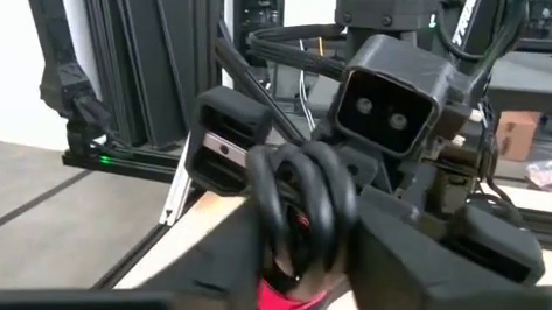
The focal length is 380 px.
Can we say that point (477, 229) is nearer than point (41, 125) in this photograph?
Yes

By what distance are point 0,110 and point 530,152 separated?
4.185 metres

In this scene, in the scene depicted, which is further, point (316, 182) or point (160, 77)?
point (160, 77)

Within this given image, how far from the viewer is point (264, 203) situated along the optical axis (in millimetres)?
91

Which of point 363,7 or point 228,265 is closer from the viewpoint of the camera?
point 228,265

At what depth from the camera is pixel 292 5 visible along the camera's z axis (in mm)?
2934

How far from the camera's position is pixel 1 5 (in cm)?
248.6

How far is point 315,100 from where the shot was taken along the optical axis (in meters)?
0.890

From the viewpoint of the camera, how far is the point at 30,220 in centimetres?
198.4

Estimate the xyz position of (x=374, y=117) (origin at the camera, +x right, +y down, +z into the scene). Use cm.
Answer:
(4.6, -1.8, 17.9)

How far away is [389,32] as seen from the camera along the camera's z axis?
21.4 centimetres

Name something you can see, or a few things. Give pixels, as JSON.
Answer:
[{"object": "red strap", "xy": [288, 304]}]

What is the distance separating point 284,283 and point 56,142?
325.5 centimetres

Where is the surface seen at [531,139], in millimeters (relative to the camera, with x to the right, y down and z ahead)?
(1988, -124, 2954)

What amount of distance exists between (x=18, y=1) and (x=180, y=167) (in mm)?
2694

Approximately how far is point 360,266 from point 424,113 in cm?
10.4

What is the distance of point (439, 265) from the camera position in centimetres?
6.6

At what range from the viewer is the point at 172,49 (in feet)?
9.385
